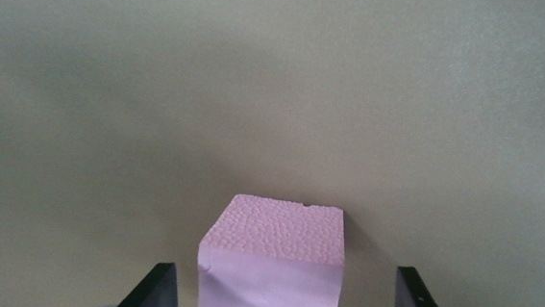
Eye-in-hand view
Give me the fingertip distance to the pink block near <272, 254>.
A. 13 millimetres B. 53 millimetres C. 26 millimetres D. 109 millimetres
C. 26 millimetres
